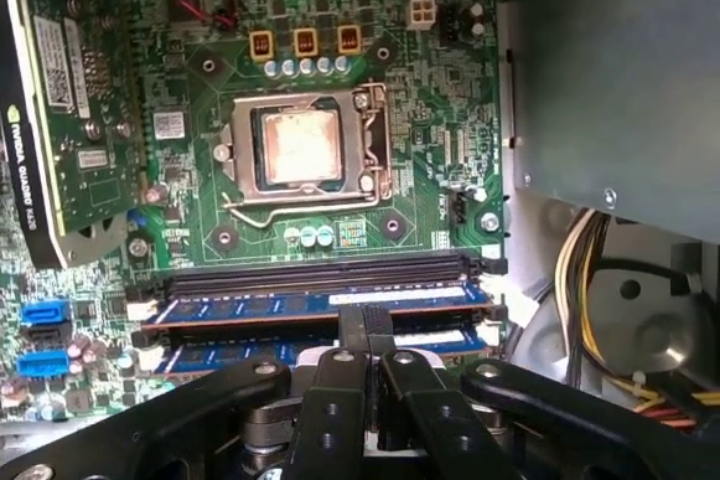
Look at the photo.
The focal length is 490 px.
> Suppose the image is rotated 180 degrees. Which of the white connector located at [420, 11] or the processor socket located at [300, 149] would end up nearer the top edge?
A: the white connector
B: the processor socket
B
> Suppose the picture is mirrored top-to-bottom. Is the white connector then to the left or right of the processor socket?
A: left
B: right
B
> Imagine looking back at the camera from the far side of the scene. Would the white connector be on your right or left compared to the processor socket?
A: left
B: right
A
